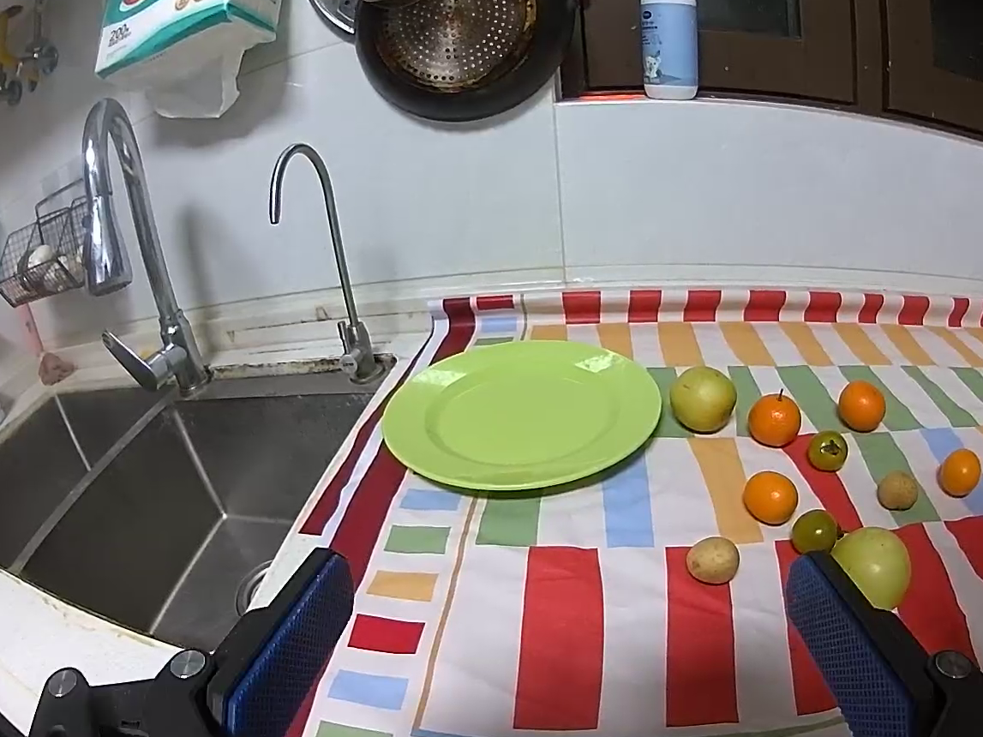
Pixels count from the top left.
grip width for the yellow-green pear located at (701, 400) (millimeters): 51
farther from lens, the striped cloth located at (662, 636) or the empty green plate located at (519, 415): empty green plate
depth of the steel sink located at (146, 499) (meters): 0.489
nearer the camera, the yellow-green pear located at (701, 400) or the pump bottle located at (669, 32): yellow-green pear
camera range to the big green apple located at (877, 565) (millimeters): 226
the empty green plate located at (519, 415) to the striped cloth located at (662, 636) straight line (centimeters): 22.7
